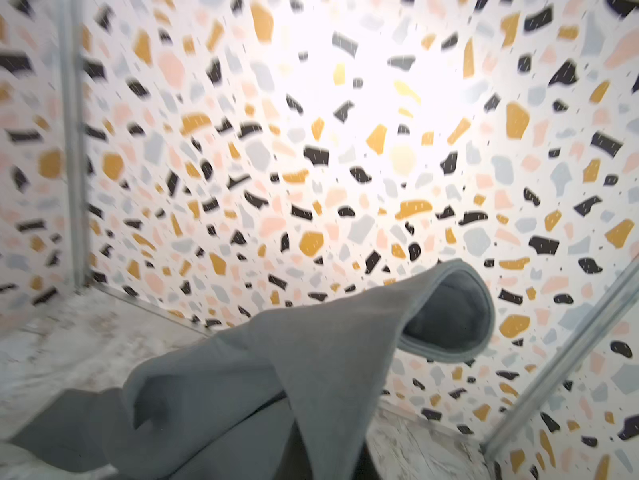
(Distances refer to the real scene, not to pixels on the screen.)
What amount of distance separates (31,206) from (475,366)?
1.09 metres

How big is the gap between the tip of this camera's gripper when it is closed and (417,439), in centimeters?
74.7

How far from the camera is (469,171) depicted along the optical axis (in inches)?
20.69

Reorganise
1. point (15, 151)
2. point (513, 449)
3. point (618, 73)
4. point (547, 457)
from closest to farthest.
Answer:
point (618, 73)
point (15, 151)
point (547, 457)
point (513, 449)

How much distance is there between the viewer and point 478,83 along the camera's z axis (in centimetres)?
47.1

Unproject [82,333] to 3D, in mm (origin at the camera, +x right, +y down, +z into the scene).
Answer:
(-546, 201, 630)

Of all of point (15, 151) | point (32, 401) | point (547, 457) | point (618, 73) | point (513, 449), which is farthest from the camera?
point (513, 449)

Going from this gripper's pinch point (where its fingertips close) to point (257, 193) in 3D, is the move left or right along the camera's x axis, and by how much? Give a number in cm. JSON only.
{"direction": "left", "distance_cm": 14.3}

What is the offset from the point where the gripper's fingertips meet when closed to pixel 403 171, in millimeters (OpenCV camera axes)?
(173, -182, 455)

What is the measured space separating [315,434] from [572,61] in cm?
64.4

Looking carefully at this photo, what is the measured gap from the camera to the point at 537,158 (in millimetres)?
493

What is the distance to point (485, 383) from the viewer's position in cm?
67.7

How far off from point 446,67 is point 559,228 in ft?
1.22

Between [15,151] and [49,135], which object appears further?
[49,135]

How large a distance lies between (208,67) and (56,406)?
65.3cm

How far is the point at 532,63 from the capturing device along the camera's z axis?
44.4cm

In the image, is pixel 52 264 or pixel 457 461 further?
pixel 52 264

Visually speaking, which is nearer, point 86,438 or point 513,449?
point 86,438

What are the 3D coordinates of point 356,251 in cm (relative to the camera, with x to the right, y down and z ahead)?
(8.5, 2.4, 62.6)

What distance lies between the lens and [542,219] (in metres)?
0.53

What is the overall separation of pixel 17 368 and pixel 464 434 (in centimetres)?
103.8

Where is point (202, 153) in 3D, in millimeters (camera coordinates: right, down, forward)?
(-261, -181, 604)

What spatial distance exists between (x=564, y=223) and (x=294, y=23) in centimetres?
63.5

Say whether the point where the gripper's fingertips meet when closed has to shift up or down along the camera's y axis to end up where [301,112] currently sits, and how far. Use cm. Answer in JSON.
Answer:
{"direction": "up", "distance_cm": 29.2}

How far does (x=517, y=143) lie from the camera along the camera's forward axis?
0.49 metres

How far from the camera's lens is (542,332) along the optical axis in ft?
1.99

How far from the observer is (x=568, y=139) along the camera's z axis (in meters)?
0.47
